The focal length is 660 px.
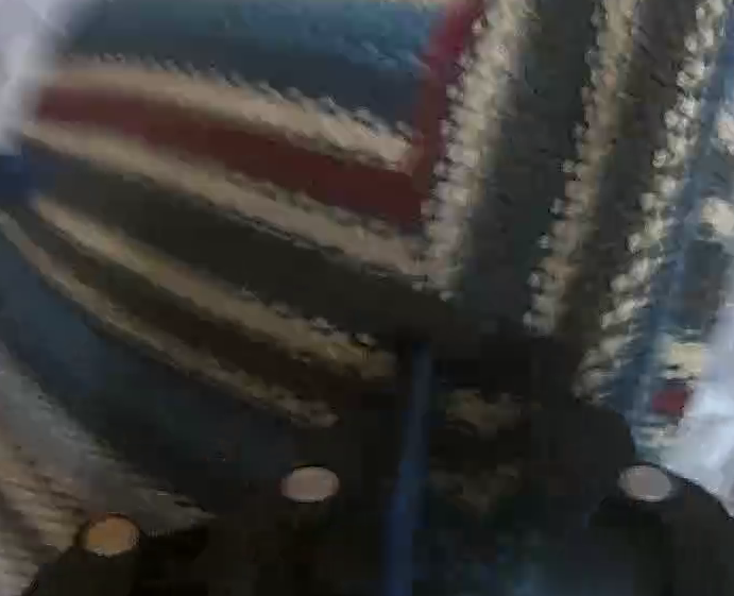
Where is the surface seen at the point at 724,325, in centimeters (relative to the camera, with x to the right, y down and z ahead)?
(7.1, 0.7, 11.7)

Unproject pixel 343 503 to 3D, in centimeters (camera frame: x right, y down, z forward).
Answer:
(-0.4, 2.6, 8.1)

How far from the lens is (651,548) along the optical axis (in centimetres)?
7.2

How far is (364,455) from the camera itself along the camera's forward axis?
8.9 cm

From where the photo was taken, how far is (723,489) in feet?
0.360

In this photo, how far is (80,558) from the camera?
72 millimetres

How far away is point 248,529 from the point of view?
0.077 metres

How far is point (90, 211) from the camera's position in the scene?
190mm

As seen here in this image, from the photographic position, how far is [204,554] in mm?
78

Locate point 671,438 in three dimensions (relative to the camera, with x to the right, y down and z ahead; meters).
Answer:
(0.059, 0.029, 0.117)

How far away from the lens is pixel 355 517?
78 millimetres

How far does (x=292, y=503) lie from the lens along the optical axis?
81mm
